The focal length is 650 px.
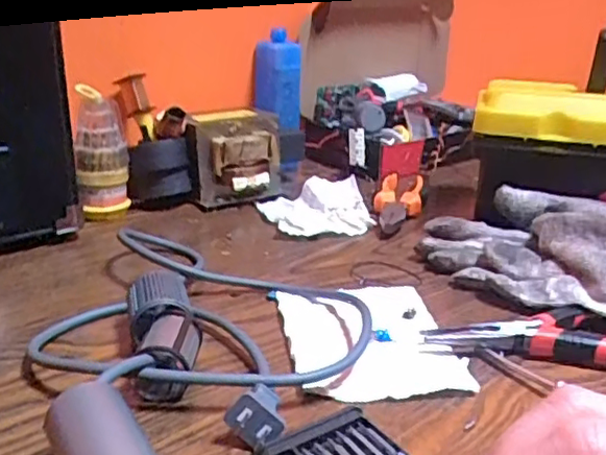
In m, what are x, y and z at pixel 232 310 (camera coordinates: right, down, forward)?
(-0.050, 0.058, 0.452)

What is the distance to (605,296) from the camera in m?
0.439

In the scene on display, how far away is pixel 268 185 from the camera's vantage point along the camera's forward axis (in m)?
0.637

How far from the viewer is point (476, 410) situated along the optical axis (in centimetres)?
36.0

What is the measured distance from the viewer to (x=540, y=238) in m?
0.503

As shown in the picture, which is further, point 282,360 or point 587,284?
point 587,284

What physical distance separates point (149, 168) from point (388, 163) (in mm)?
254

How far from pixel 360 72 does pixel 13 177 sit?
25.39 inches

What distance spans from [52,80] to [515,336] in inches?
14.75

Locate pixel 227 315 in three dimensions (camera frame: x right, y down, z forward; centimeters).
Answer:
(-5.2, 6.1, 44.6)

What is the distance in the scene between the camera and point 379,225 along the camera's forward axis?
1.932 ft

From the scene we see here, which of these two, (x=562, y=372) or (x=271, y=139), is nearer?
(x=562, y=372)

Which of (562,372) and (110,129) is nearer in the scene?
(562,372)

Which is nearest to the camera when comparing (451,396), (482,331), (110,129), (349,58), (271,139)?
(451,396)

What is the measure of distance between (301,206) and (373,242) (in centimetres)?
9.7

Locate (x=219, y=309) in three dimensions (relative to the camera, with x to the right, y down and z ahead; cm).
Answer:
(-5.9, 5.8, 45.4)

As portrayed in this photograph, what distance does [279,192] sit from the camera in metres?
0.663

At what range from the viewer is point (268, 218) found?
1.997ft

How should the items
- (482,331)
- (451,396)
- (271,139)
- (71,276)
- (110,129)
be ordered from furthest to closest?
1. (271,139)
2. (110,129)
3. (71,276)
4. (482,331)
5. (451,396)

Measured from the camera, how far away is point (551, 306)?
448 millimetres

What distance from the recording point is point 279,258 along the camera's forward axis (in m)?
0.532

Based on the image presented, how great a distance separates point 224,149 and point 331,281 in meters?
0.178

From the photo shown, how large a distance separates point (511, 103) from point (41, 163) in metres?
0.376
